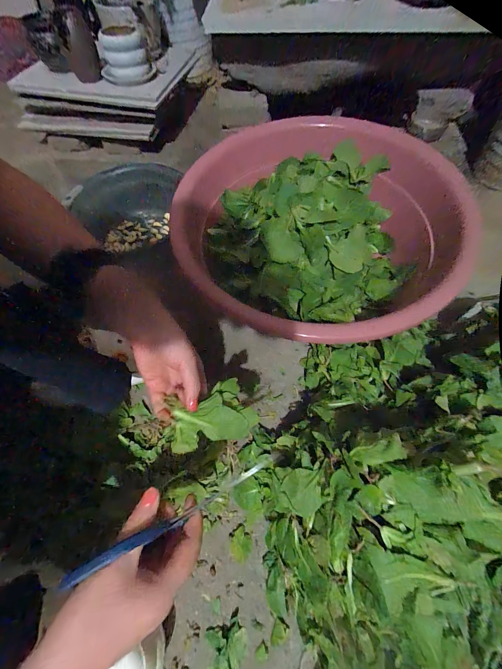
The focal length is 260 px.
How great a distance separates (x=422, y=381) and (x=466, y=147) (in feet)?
2.041

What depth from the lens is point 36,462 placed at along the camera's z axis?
1.240 ft

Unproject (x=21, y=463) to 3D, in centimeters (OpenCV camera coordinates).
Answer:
(-32.1, 18.2, 36.9)

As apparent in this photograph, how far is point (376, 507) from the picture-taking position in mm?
255

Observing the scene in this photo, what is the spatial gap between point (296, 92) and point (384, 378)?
2.240 ft

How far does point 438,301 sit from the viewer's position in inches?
12.55

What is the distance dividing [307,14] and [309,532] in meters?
0.847

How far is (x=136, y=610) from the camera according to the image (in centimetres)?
18.8

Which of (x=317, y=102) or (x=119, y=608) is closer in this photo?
(x=119, y=608)

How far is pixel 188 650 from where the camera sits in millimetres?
327

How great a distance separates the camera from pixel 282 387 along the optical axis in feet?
1.527

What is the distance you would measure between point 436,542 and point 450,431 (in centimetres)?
10.4

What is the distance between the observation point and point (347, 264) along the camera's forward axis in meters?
0.378

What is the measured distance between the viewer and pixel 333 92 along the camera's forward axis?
61.4 centimetres

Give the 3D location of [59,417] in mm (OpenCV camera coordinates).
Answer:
(-299, 129, 411)

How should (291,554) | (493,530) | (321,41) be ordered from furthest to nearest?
(321,41) > (291,554) > (493,530)

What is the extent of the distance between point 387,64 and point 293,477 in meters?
0.803

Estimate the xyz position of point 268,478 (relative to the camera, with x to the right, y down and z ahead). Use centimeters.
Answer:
(2.5, 21.2, 38.7)

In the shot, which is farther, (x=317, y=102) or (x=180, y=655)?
(x=317, y=102)

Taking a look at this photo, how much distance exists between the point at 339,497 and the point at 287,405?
0.638ft

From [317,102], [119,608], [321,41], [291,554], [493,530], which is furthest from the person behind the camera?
[317,102]

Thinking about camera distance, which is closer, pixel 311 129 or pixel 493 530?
pixel 493 530

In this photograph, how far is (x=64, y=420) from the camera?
1.356 feet
